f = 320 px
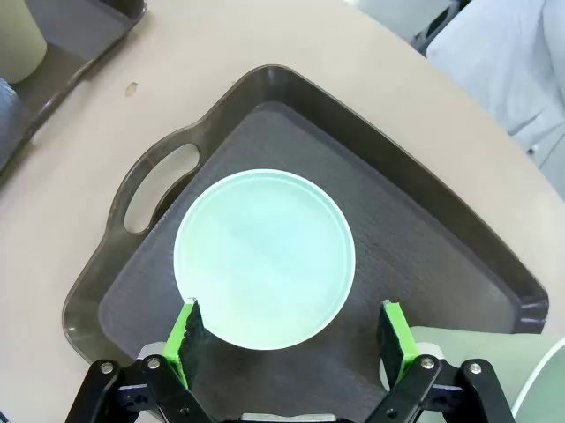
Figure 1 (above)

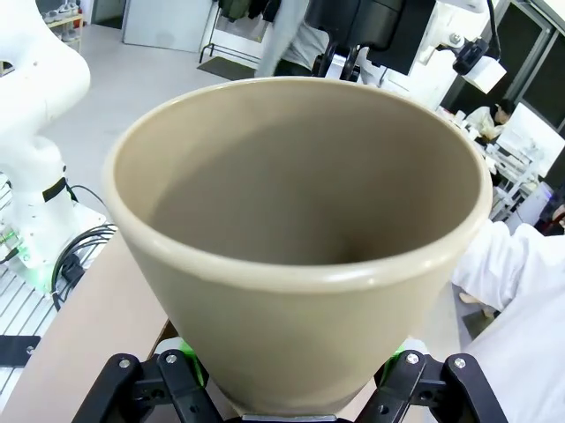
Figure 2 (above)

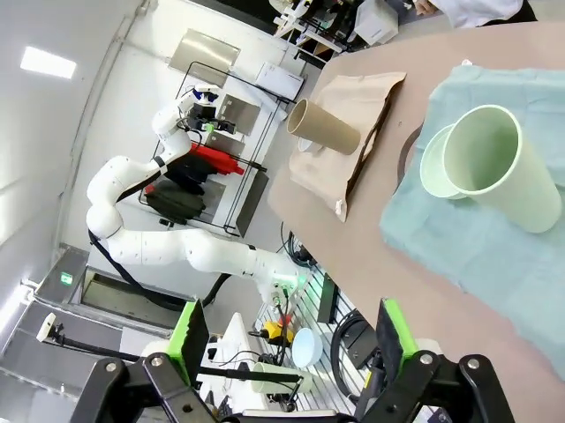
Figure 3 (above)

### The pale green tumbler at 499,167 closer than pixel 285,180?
Yes.

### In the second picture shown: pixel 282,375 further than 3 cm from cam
Yes.

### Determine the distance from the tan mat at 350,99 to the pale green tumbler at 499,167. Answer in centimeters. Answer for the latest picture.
56.5 cm.

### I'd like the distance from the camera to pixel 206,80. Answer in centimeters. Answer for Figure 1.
26.8 cm.

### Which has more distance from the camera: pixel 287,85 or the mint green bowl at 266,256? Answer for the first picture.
Pixel 287,85.

